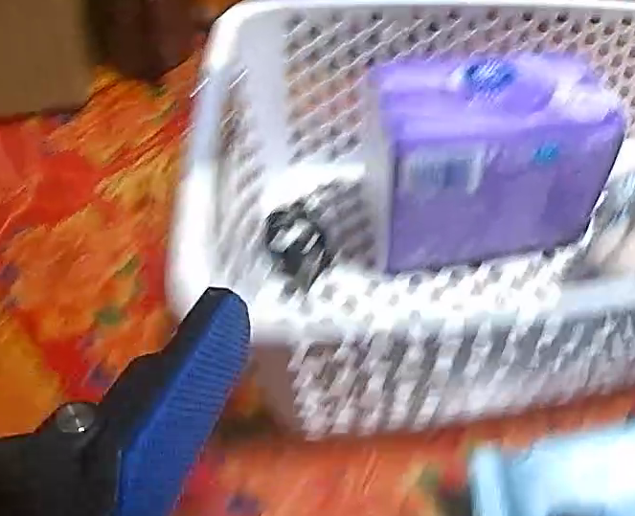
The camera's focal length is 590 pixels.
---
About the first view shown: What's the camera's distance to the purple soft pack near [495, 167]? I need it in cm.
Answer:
25.6 cm
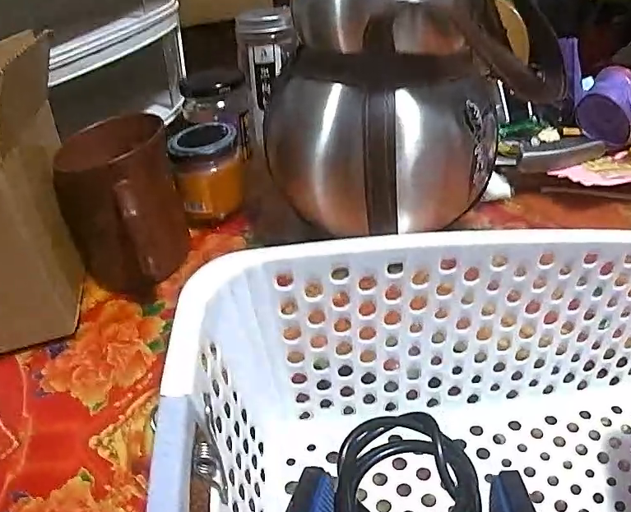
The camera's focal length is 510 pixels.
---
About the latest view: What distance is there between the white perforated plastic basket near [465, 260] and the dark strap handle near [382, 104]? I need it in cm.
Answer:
12.7 cm
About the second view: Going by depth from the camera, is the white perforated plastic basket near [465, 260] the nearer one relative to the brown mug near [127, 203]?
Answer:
yes
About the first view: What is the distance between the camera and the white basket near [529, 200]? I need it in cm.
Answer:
27.8 cm
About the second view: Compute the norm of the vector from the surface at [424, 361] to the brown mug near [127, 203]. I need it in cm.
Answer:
20.8 cm
